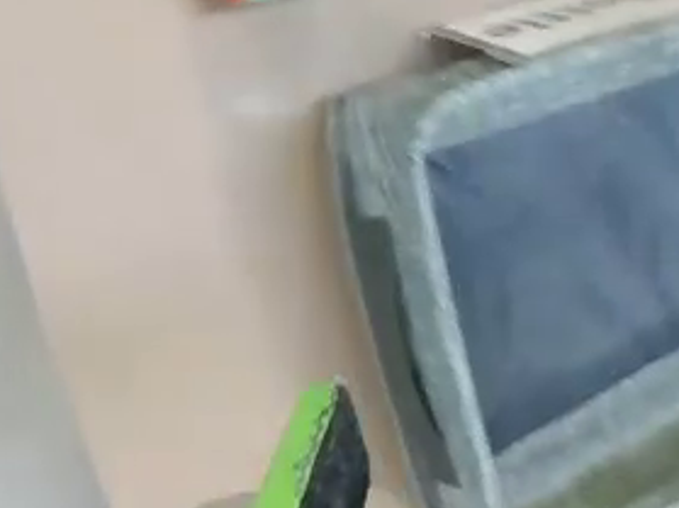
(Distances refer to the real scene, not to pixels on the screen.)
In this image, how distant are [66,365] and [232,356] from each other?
0.073m

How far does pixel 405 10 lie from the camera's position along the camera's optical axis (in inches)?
15.82

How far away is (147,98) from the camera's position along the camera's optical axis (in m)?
0.362

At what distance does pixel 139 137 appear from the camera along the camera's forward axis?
0.363 metres

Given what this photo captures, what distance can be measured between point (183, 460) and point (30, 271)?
10.7 cm

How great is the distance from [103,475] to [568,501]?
23.2 centimetres

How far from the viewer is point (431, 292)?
32.5 centimetres

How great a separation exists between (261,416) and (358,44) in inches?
6.87

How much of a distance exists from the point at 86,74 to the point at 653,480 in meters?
0.336

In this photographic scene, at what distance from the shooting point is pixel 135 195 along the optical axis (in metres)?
0.365

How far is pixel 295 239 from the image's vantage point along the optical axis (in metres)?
0.393

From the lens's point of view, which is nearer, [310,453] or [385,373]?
[310,453]

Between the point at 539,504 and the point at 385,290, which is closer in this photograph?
the point at 385,290

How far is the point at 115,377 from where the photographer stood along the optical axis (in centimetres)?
37.0

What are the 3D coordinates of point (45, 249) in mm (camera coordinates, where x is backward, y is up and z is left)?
(-354, 0, 122)

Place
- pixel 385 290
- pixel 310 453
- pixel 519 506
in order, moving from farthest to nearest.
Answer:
pixel 519 506 → pixel 385 290 → pixel 310 453

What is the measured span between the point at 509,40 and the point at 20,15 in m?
0.207

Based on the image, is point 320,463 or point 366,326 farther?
point 366,326

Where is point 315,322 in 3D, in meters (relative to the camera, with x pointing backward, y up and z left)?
(-0.401, -0.031, 0.011)

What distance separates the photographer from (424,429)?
401 mm

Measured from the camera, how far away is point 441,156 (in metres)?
0.410

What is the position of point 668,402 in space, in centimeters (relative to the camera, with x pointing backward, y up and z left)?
(-47.9, -8.9, -18.6)

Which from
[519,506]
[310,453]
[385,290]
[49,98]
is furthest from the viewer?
[519,506]
